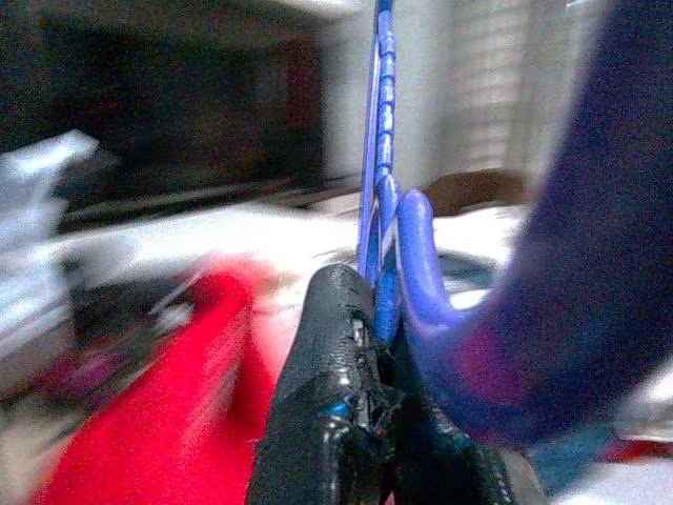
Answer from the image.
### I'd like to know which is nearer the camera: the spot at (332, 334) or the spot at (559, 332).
spot at (559, 332)

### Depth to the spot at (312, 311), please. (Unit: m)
0.074

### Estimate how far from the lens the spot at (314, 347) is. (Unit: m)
0.064

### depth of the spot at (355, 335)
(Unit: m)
0.065

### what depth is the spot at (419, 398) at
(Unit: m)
0.062

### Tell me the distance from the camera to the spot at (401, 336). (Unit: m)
0.069

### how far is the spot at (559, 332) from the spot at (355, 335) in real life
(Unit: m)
0.030

